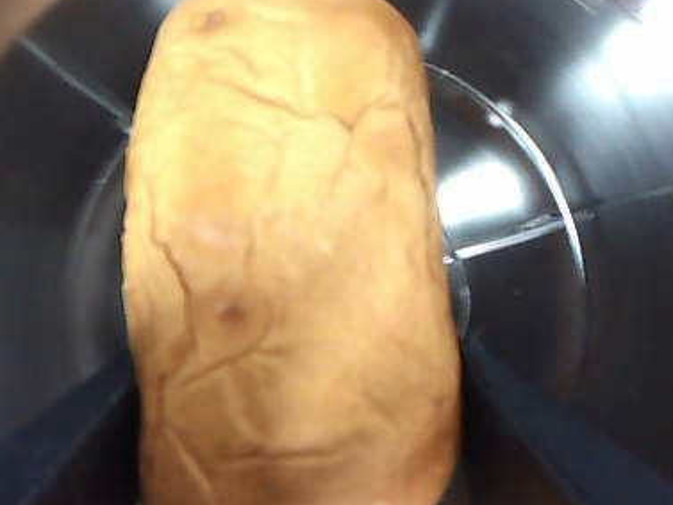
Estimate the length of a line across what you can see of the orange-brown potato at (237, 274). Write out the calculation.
Actual span: about 4.3 cm
Edge pixels: (123, 286), (441, 254)
Span in pixels = sqrt((441 - 123)^2 + (286 - 254)^2) = 320 px
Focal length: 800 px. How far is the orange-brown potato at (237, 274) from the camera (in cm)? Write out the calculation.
Distance from the camera = focal length * actual span / span in pixels = 800 * 4.3 / 320 = 10.8 cm
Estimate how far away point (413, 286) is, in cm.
10.5
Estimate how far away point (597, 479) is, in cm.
8.2
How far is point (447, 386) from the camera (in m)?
0.105
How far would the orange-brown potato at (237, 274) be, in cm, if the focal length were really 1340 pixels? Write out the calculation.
Distance from the camera = focal length * actual span / span in pixels = 1340 * 4.3 / 320 = 18.0 cm
